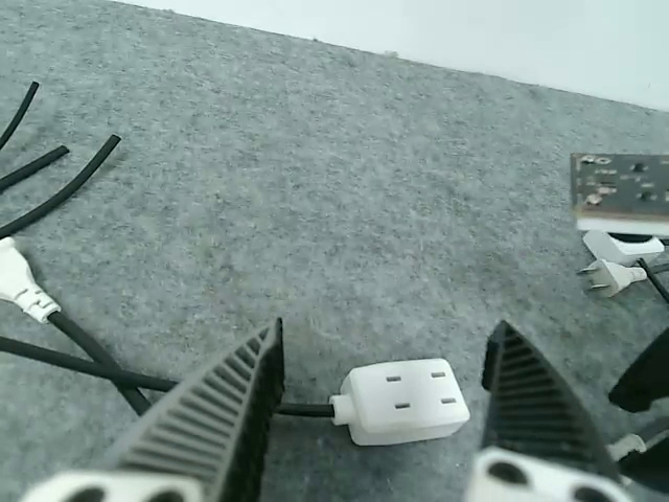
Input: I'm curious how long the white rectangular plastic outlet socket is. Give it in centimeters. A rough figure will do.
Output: approximately 5cm
